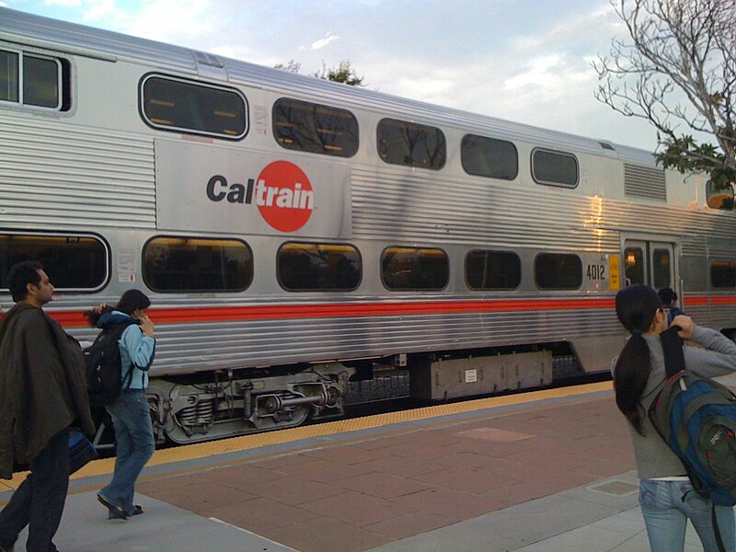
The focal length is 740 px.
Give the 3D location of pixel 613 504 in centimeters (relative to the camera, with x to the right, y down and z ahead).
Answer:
(184, 172, 555)

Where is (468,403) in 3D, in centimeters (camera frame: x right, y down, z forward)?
(135, 170, 988)

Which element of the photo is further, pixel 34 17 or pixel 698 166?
pixel 698 166

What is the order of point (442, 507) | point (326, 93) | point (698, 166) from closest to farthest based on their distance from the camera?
point (442, 507) → point (326, 93) → point (698, 166)

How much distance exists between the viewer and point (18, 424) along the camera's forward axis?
13.3 ft

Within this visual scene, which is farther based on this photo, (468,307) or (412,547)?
(468,307)

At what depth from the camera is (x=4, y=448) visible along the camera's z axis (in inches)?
159

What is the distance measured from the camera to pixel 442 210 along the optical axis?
10508 mm

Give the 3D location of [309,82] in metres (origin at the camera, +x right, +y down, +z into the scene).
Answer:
(-0.73, -2.43, 9.27)

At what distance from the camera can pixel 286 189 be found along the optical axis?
879cm

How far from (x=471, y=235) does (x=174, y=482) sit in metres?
6.12

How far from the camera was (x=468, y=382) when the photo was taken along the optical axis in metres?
11.2

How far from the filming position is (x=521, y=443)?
7.55m

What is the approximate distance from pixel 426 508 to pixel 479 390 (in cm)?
614

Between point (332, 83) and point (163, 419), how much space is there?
15.4 ft

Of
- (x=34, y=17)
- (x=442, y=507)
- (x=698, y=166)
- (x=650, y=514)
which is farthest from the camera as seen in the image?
(x=698, y=166)

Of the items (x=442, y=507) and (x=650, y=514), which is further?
(x=442, y=507)

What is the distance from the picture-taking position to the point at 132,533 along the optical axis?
495cm

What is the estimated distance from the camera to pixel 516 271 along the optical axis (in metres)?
11.5

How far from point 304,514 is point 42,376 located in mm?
2180

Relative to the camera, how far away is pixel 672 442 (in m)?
3.04

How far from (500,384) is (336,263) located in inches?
158

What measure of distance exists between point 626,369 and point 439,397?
783 cm
